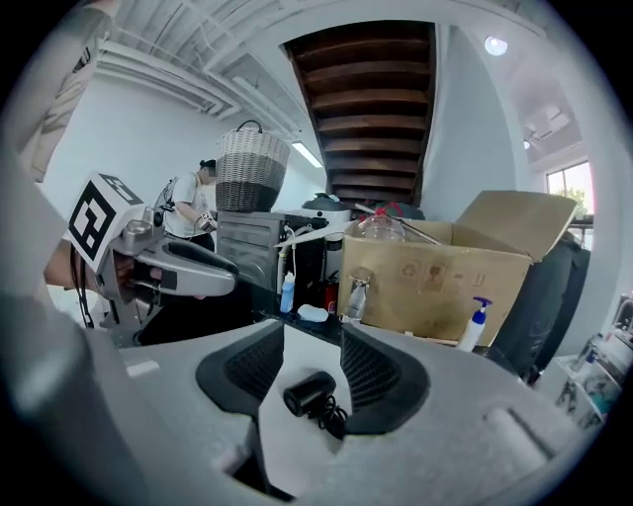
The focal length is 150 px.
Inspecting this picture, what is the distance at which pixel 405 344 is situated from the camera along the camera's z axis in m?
0.066

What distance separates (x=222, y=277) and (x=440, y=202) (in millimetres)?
1696

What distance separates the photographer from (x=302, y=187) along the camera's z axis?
3.298 m

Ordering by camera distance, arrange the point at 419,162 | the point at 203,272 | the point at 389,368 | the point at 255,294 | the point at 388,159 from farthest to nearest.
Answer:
the point at 388,159
the point at 419,162
the point at 255,294
the point at 203,272
the point at 389,368

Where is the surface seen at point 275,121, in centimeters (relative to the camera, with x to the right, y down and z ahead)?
(-56.3, -194.3, 181.8)

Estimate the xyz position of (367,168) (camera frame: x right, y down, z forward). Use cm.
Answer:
(71.5, -106.0, 175.5)

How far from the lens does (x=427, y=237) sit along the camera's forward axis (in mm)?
559

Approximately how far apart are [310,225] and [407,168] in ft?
5.326

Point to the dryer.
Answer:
[309,392]

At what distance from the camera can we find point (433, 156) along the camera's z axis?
1247mm

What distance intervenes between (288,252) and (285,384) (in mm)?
511

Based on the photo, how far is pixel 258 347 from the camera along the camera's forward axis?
6.8 cm

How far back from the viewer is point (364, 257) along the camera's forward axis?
370 mm

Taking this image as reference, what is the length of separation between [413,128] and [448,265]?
166.8 centimetres

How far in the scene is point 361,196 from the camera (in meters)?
2.227

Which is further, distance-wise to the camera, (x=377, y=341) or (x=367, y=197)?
(x=367, y=197)

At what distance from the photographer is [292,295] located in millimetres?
429

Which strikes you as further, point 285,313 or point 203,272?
point 285,313
